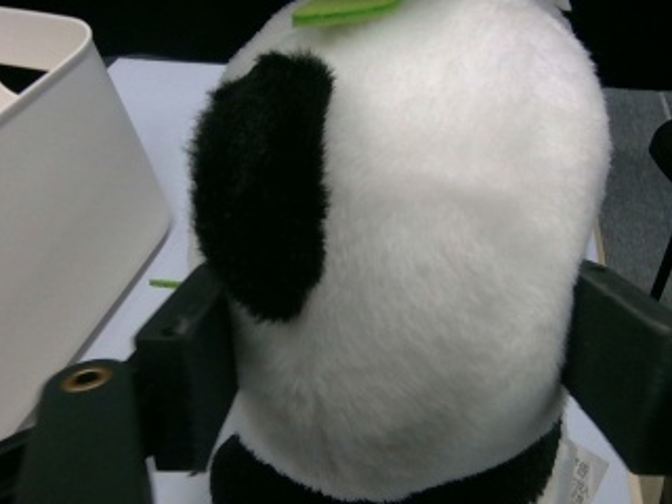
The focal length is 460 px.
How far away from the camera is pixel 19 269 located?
23.7 cm

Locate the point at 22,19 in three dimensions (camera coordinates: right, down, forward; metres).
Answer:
(-0.187, -0.138, 0.279)

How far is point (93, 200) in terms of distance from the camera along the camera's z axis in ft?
0.90

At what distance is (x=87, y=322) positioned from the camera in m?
0.29

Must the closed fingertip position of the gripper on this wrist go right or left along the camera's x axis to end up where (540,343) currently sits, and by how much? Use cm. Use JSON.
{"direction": "right", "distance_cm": 1.8}

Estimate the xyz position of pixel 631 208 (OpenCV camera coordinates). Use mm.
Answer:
(770, -113, 1149)

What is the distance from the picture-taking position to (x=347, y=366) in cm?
7.2

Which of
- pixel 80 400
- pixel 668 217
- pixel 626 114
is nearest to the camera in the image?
pixel 80 400

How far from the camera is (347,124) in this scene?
6.8cm

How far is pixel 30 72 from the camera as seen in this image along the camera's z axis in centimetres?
30.8

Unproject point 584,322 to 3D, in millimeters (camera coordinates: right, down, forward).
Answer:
(43, 12, 76)

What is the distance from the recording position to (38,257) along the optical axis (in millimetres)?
246

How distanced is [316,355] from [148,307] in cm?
27.4

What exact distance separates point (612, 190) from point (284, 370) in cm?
136.0

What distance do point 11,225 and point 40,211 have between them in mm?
17

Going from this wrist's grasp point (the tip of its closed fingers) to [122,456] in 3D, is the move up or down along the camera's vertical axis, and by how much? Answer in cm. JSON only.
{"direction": "down", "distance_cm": 1.7}

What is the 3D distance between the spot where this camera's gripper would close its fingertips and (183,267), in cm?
25.6

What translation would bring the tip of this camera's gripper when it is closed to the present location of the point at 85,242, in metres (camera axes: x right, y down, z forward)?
(-0.162, -0.013, 0.160)

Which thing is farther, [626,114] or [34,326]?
[626,114]

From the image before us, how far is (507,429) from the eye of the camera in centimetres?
7.3

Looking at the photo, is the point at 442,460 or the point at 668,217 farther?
the point at 668,217

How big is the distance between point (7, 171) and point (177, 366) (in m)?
0.20

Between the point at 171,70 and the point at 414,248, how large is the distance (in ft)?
1.75

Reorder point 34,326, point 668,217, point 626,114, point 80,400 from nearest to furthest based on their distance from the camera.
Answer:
1. point 80,400
2. point 34,326
3. point 668,217
4. point 626,114

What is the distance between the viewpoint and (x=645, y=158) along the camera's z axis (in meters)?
1.26

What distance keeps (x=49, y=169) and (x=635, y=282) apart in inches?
45.30

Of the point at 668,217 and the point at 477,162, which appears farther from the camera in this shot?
the point at 668,217
